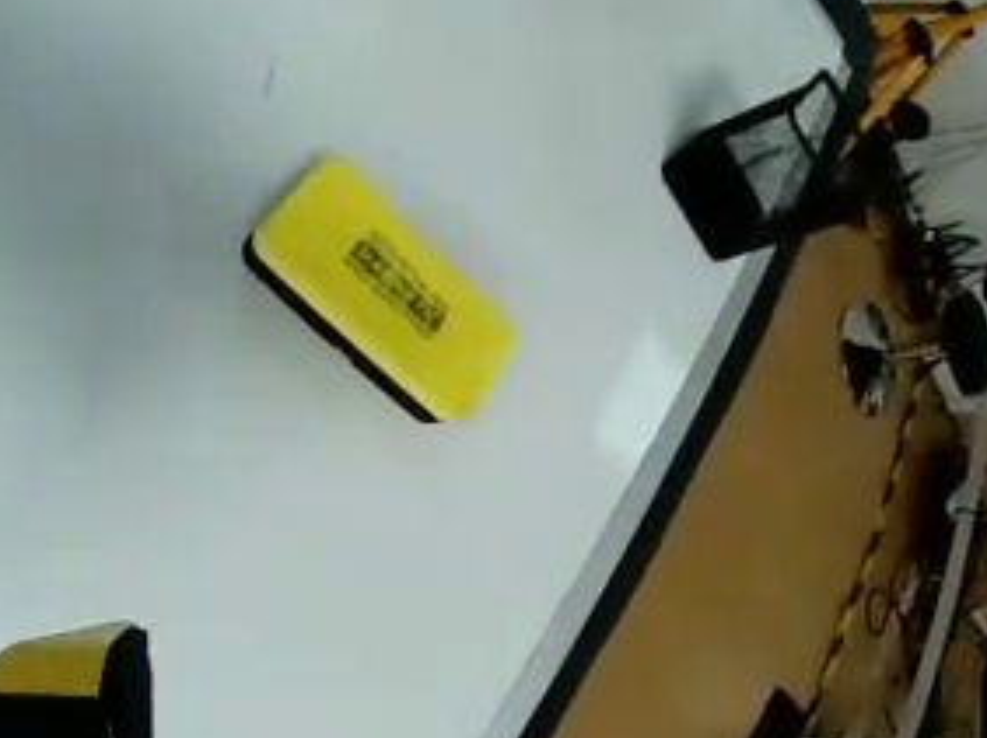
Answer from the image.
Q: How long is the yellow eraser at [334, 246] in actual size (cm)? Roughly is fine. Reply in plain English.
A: Lengthwise, the yellow eraser at [334, 246] comes in at around 11 centimeters.
